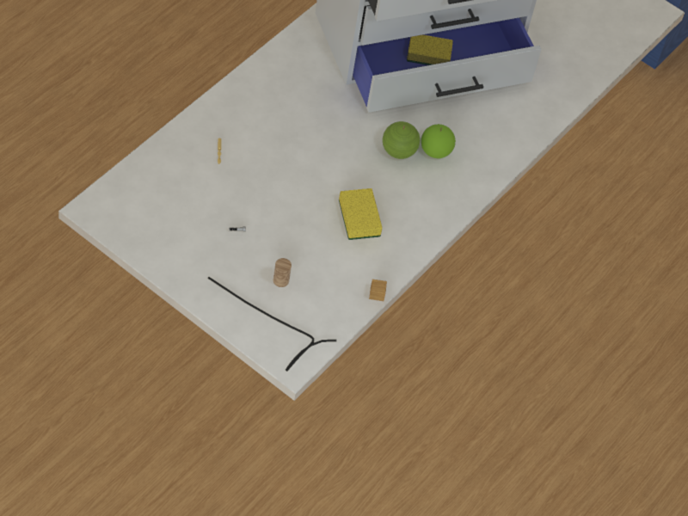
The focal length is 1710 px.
> Find the depth of the sponge at pixel <360, 213>. Answer in meters.
About 3.65 m from the camera.
> Find the depth of the cube at pixel <377, 290>. Answer in meters.
About 3.54 m from the camera.
> Find the depth of the cylinder at pixel <282, 273>. Answer in meters.
About 3.51 m from the camera.
> Find the depth of the surface at <654, 91>. Answer in meters.
About 5.25 m from the camera.
> Find the depth of the surface at <336, 56>. Answer in meters.
About 3.92 m from the camera.
